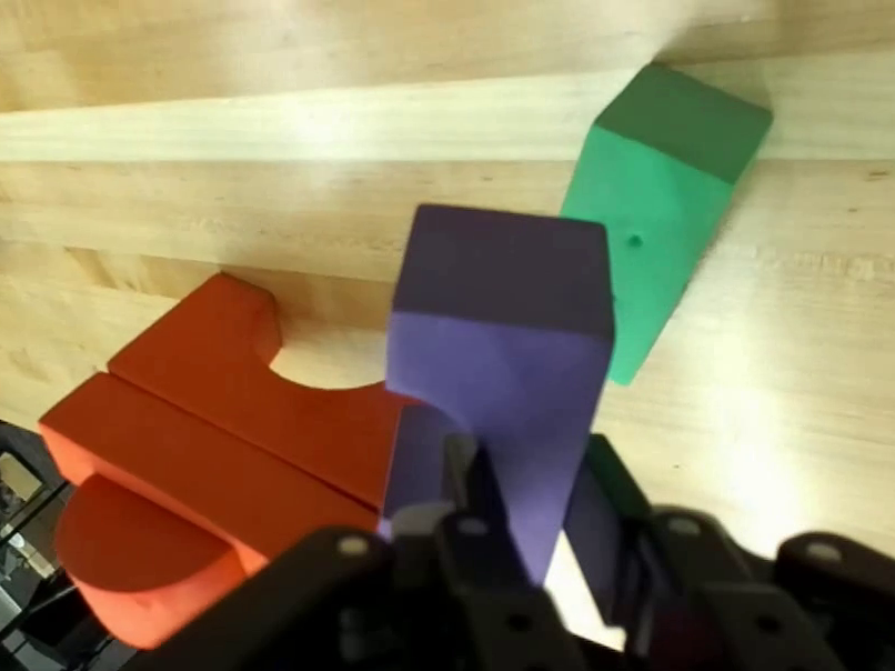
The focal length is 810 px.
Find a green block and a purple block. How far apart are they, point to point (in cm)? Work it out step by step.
Green block: pixel (657, 212), depth ~ 19.9 cm
Purple block: pixel (501, 332), depth ~ 13.8 cm
Gap across the image ~ 5.8 cm
Depth gap = 19.9 - 13.8 = 6.1 cm
Distance = sqrt(gap across the image**2 + depth gap**2) = sqrt(5.8**2 + 6.1**2) = 8.4 cm
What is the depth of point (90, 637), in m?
3.73
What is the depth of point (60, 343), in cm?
54.2
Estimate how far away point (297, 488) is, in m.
0.29
